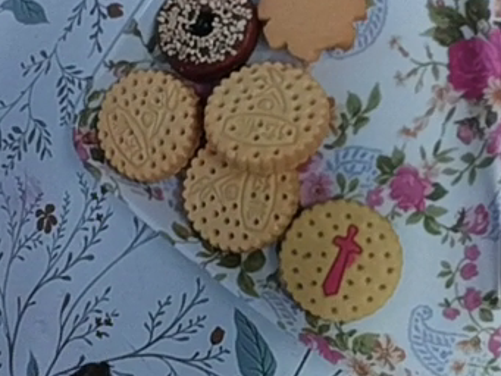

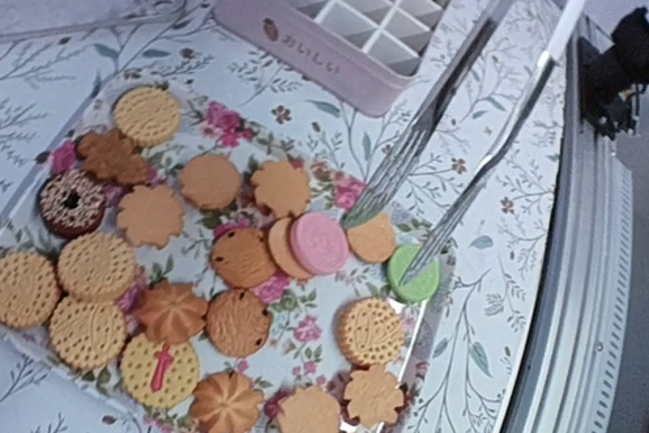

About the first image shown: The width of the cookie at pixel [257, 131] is 4.7 cm.
